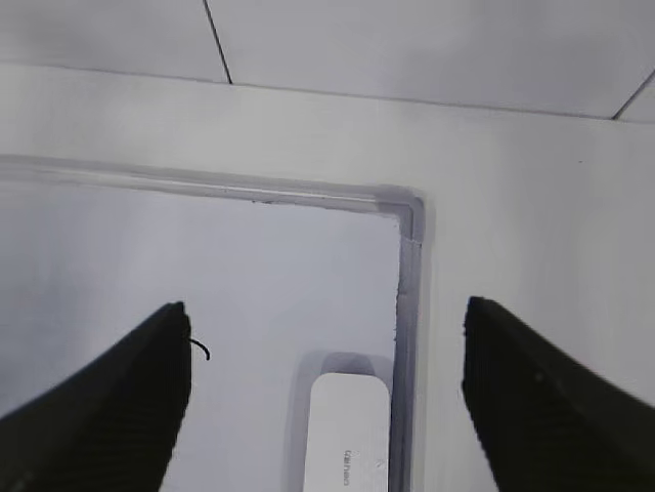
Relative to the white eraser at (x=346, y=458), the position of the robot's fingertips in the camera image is higher.
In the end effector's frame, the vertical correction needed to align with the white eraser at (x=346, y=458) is 25.3 centimeters down.
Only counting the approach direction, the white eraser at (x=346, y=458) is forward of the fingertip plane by 18.4 centimeters.
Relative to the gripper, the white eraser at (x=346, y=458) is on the right.
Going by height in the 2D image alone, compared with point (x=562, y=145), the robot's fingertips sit lower.
